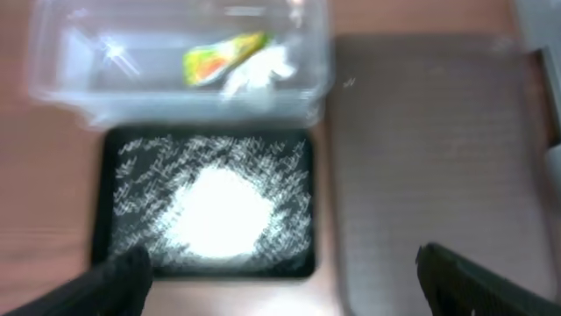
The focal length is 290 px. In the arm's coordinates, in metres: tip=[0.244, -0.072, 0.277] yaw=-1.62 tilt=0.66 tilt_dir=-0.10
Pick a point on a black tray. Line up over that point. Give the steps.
Black tray: pixel (246, 166)
Where the gripper would land: (273, 228)
Gap right in the picture ≈ -0.037 m
Gap up in the picture ≈ 0.082 m
Picture right, in the arm's axes = (cos(yaw), sin(yaw)) = (cos(-1.62), sin(-1.62)) = (-0.049, -0.999)
Picture up, in the arm's axes = (-sin(yaw), cos(yaw)) = (0.999, -0.049)
Move = gap right × picture right + gap up × picture up = -0.037 × (-0.049, -0.999) + 0.082 × (0.999, -0.049) = (0.084, 0.033) m
New position = tip + move = (0.244, -0.072) + (0.084, 0.033) = (0.328, -0.039) m
Length of the move = √(0.084² + 0.033²) = 0.090 m
Lined up already (within 0.02 m)? 0.090 ≥ 0.02, so no
